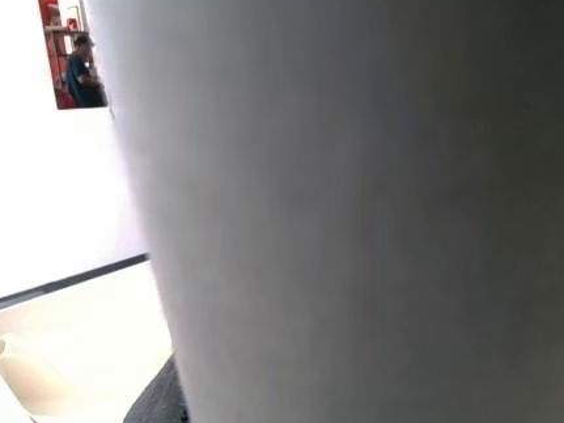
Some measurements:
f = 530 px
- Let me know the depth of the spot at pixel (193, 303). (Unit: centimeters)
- About 5.4 cm
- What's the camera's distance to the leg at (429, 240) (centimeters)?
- About 4.3 cm
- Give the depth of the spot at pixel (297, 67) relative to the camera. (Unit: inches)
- About 1.6 in
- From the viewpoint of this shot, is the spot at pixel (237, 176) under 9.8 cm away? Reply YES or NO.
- YES
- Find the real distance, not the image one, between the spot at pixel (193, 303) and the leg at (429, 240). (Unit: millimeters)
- About 25 mm
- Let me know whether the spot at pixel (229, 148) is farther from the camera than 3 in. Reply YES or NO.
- NO
